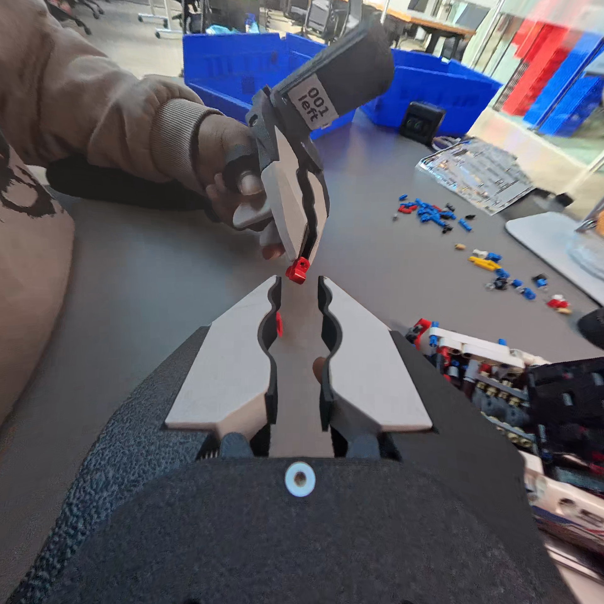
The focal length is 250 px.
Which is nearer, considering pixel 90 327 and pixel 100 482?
pixel 100 482

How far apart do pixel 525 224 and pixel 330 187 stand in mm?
310

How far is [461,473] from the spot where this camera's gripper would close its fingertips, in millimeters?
116

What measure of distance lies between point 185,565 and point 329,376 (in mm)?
49

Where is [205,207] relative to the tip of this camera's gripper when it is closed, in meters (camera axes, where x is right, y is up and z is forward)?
(-0.116, 0.099, 0.151)

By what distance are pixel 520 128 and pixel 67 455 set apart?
17.326 ft

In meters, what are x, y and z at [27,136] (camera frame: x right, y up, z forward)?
(-0.280, 0.169, 0.259)

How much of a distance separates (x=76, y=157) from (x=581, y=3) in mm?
5598

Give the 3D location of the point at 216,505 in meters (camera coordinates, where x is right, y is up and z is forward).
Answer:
(-0.016, -0.037, 0.046)

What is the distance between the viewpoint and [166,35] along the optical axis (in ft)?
11.089

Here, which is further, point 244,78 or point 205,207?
point 244,78

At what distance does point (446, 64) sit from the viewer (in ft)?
2.217

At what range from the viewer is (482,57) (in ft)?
13.859

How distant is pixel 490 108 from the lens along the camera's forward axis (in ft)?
13.286

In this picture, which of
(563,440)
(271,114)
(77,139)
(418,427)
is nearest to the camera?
(418,427)

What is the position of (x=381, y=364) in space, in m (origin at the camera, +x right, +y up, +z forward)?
(0.025, -0.020, 0.080)

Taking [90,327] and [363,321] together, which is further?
[90,327]

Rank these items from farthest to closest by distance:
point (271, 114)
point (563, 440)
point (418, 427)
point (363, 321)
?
point (271, 114), point (563, 440), point (363, 321), point (418, 427)

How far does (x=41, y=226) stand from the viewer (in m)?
0.202

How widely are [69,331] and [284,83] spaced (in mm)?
265

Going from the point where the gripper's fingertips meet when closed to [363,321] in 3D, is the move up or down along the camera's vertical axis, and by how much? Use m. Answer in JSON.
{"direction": "down", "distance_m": 0.022}

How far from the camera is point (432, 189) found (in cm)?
42.6

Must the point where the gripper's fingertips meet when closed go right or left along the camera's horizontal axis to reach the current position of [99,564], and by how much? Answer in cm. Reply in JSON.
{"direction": "left", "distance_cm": 3.2}

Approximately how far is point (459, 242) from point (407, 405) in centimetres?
34.9

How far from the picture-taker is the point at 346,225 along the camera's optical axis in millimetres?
326

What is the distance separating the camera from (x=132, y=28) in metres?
3.388

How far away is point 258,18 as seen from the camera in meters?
1.976
